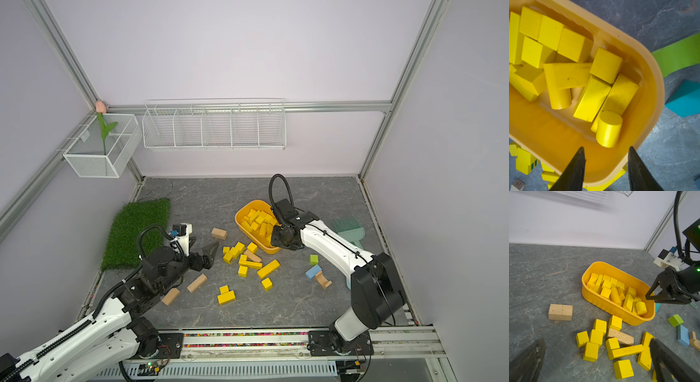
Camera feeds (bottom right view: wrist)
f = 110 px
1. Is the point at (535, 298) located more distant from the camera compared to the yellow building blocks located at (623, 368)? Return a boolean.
True
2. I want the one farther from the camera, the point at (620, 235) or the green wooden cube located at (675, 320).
My answer is the point at (620, 235).
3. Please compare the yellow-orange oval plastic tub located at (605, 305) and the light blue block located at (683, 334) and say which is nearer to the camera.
It's the yellow-orange oval plastic tub.
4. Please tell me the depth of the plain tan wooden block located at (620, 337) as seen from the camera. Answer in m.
It's 0.301 m away.
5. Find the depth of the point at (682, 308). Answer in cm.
Depth: 51.2 cm.
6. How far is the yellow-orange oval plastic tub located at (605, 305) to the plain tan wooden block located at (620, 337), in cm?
I'd say 9.1 cm.
